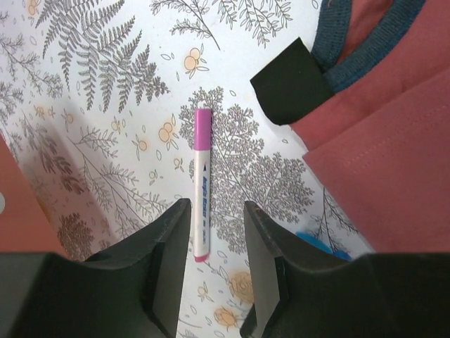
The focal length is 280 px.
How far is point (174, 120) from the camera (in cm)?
22.0
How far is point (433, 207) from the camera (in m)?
0.14
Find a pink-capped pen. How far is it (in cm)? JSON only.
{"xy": [202, 183], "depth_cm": 21.1}
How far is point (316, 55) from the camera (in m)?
0.16
